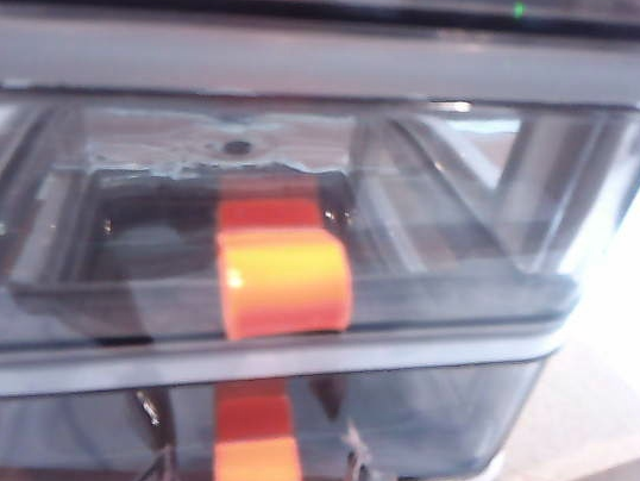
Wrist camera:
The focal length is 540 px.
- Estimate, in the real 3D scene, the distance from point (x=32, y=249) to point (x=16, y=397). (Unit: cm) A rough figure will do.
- 3 centimeters
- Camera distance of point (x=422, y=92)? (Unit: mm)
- 74 millimeters
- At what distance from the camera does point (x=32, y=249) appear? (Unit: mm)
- 79 millimeters
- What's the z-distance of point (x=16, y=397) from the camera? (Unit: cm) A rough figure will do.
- 9 centimeters
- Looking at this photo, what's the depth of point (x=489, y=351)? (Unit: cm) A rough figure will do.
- 11 centimeters
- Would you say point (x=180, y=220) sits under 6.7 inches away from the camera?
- Yep
